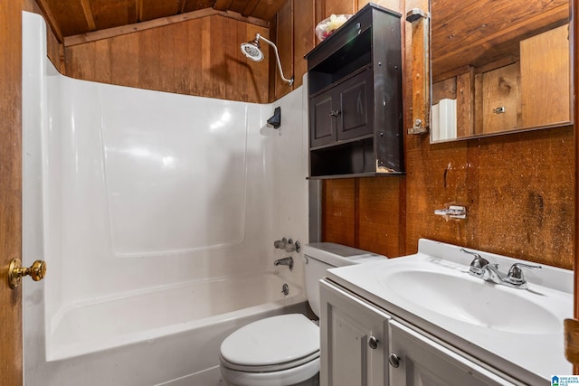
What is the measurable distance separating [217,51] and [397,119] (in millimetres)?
1768

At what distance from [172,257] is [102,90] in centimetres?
127

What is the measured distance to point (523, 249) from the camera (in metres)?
0.84

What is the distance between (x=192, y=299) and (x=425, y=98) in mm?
1996

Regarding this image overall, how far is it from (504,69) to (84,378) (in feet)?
6.61

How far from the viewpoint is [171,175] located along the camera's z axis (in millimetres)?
2107

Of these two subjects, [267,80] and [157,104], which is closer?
[157,104]

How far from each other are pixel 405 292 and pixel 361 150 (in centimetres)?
79

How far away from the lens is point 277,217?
7.54ft

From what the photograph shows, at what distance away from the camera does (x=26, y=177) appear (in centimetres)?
105

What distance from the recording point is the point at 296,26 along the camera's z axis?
209 centimetres

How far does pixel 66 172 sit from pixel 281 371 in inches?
70.0

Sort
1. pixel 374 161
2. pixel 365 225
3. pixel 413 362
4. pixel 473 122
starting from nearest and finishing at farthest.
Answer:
pixel 413 362 → pixel 473 122 → pixel 374 161 → pixel 365 225

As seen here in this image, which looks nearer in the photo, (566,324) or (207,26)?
(566,324)

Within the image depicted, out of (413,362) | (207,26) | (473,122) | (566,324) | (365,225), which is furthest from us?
(207,26)

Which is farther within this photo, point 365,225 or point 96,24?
point 96,24

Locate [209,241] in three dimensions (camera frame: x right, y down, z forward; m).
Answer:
(-0.64, 0.39, 2.22)

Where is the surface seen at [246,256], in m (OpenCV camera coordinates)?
(-0.36, 0.54, 2.33)

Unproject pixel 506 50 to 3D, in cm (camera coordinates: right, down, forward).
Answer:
(68, -45, 87)

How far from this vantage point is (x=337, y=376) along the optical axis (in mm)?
822

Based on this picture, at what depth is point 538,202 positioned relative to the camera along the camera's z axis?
804 mm

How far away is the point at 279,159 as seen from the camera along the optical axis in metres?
2.24

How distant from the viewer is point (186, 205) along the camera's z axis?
84.7 inches
